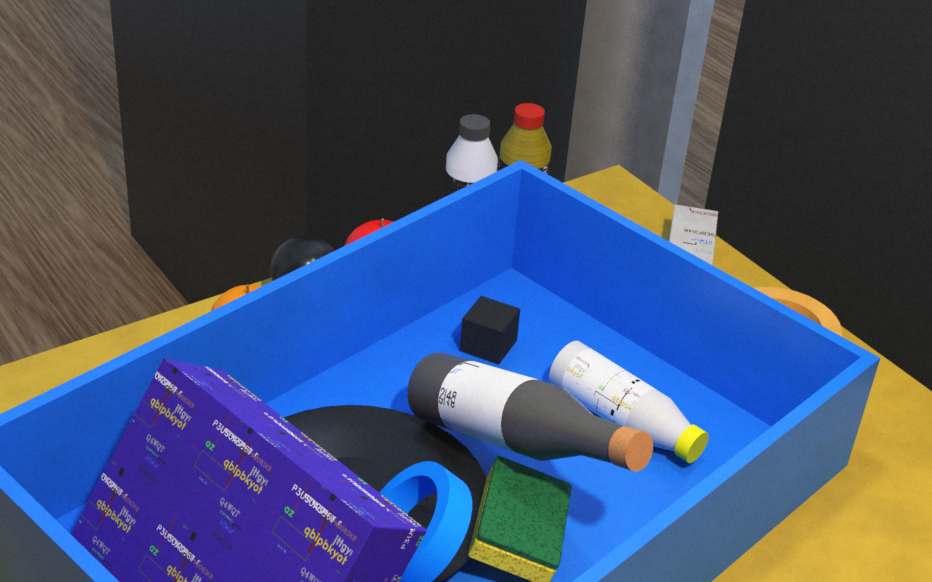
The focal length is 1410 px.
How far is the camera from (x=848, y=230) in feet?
5.155

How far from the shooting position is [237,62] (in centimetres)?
224.9

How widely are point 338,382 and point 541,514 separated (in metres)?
0.259

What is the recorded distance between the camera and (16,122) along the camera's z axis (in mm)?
3316

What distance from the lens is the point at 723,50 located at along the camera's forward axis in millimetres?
3864

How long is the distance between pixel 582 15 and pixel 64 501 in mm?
1453

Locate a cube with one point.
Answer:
[489, 329]

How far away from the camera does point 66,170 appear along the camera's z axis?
10.376 feet

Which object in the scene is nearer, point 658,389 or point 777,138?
point 658,389

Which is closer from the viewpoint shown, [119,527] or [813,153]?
[119,527]

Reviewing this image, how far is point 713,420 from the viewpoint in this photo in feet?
4.106

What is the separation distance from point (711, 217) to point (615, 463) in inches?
19.34

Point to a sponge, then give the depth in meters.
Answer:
[521,521], 1.076 meters

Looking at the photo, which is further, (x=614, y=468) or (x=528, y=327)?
(x=528, y=327)

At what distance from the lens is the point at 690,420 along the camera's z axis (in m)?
1.250

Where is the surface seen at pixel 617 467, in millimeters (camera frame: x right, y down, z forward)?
(128, 150, 1195)

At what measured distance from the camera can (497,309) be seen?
1296 millimetres

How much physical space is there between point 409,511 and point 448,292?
28.7 centimetres

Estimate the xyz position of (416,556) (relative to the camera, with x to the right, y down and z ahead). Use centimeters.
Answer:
(-3.5, 18.8, 99.9)
